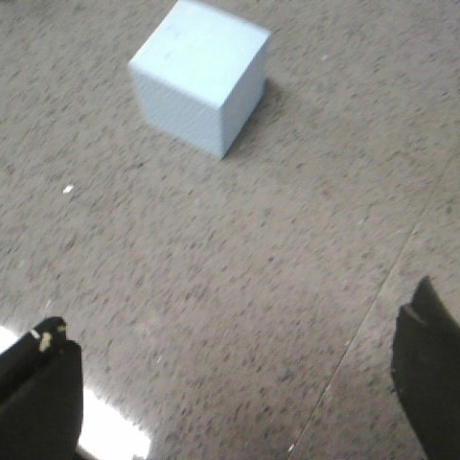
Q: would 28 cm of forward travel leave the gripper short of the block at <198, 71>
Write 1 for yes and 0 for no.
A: 0
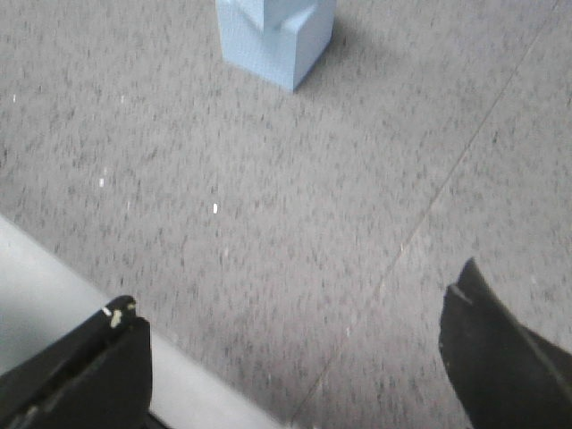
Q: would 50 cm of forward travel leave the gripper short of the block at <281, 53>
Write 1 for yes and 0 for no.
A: 0
